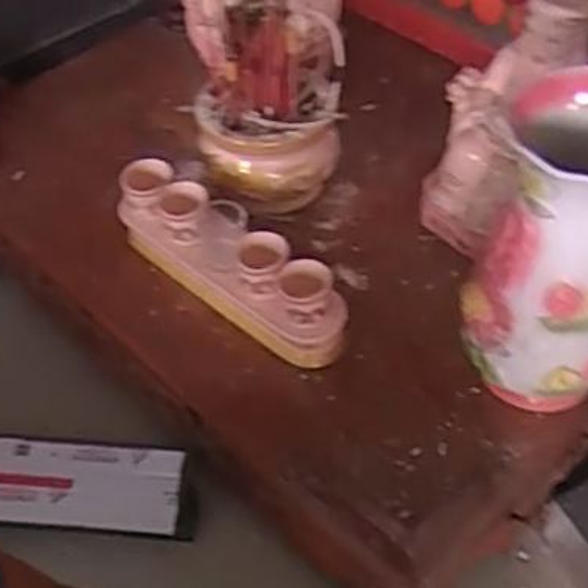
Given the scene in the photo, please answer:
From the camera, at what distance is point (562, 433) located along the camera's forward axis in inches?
25.37

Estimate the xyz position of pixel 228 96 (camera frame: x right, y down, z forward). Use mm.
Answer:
(-56, -170, 754)

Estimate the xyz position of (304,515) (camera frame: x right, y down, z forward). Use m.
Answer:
(0.008, 0.159, 0.629)

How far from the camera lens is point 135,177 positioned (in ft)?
2.457

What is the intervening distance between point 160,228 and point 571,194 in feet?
1.153

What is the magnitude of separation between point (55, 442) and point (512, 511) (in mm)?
370

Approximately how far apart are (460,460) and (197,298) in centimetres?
26.2

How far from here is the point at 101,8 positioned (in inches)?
41.37

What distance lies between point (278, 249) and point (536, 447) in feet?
0.805

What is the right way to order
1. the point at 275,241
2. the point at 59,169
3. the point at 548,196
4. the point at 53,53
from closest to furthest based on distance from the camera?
the point at 548,196 < the point at 275,241 < the point at 59,169 < the point at 53,53

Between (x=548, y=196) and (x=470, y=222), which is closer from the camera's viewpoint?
(x=548, y=196)

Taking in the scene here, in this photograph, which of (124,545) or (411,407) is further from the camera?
(124,545)

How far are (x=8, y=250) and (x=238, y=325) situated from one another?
26.9cm

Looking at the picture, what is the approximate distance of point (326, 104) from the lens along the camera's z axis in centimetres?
75.8

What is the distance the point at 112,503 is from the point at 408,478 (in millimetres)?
241

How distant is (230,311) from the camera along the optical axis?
713 millimetres

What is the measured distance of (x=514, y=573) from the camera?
68.5 cm

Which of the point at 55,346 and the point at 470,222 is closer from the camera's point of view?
the point at 470,222

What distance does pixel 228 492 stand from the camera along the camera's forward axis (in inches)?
28.05

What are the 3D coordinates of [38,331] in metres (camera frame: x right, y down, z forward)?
(-0.270, 0.039, 0.936)

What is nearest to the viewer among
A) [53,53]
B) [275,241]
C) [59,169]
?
[275,241]

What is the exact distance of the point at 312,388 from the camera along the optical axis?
0.673m

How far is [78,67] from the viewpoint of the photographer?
98.2cm
